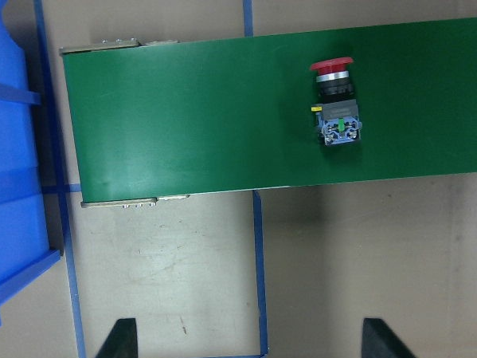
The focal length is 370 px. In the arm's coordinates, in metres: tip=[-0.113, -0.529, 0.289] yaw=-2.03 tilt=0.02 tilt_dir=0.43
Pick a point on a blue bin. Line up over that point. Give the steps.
Blue bin: at (10, 251)
Going straight down, the gripper lands at: (239, 214)
Error right in the picture ≈ -0.238 m
Error up in the picture ≈ -0.020 m
Picture right, in the arm's axes = (cos(yaw), sin(yaw)) = (cos(-2.03), sin(-2.03)) = (-0.443, -0.896)
Picture up, in the arm's axes = (-sin(yaw), cos(yaw)) = (0.896, -0.443)
Move = error right × picture right + error up × picture up = -0.238 × (-0.443, -0.896) + (-0.020) × (0.896, -0.443) = (0.088, 0.222) m
Target = tip + move = (-0.113, -0.529) + (0.088, 0.222) = (-0.025, -0.307) m
Length of the move = √(0.088² + 0.222²) = 0.239 m
Lined up before the move (within 0.02 m)? 0.239 ≥ 0.02, so no
